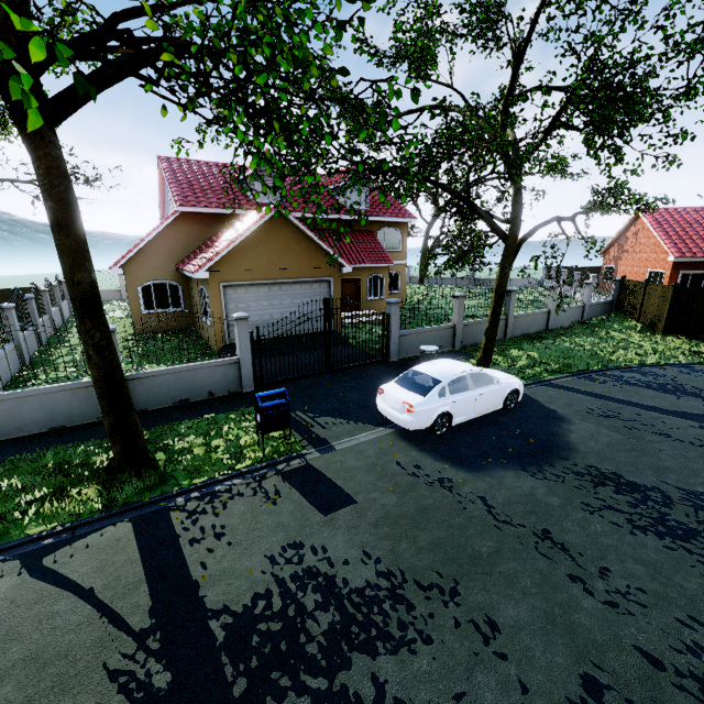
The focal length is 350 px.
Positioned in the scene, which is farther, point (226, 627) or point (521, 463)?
point (521, 463)

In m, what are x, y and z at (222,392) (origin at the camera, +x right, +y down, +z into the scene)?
(-4.02, 1.25, 10.95)

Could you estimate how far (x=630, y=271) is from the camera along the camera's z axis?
26641 millimetres

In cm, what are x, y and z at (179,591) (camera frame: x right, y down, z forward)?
(-234, 326, 479)

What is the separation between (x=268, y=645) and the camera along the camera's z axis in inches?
162

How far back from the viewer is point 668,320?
18.0m

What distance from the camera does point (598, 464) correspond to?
7.54 m

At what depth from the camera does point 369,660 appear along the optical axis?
397 centimetres

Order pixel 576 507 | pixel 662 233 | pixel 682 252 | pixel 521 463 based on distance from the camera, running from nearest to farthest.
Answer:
pixel 576 507
pixel 521 463
pixel 682 252
pixel 662 233

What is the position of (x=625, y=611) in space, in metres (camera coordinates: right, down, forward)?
(3.50, 3.31, 4.50)

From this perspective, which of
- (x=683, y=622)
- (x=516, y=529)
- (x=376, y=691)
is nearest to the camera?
(x=376, y=691)

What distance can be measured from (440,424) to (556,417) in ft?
11.8

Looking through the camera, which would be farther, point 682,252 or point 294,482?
point 682,252

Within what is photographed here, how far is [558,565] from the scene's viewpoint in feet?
16.9

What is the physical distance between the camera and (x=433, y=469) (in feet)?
24.4

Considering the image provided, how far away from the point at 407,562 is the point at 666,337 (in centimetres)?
2035

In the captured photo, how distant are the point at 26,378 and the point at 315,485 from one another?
38.2 ft

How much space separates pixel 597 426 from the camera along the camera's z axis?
30.1ft

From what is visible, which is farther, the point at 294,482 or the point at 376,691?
the point at 294,482

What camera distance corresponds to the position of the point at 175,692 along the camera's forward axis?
3.69 m

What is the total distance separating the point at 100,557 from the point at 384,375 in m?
9.10

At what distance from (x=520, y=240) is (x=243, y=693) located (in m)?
14.3

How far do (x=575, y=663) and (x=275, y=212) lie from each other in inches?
279
